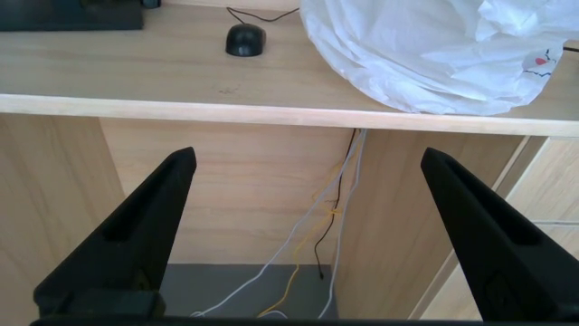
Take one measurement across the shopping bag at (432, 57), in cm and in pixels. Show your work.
Real size: about 21.5 cm
Endpoints: (324, 57), (560, 57)
Size in pixels = 560 - 324 = 236 px
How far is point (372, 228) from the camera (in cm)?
72.8
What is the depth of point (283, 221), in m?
0.99
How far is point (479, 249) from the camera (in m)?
0.09
